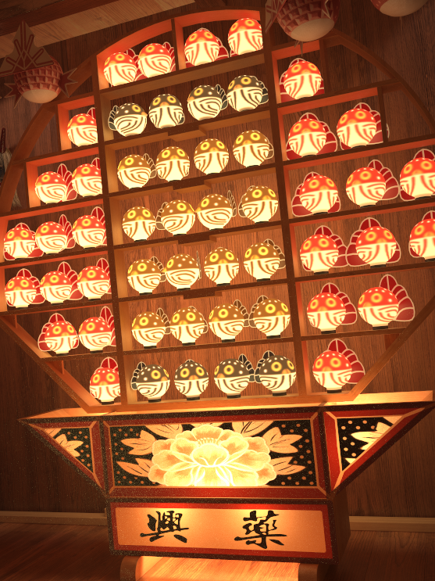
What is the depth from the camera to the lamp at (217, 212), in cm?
276.6
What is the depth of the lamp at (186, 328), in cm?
279.1
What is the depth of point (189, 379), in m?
2.712
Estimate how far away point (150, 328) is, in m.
2.796
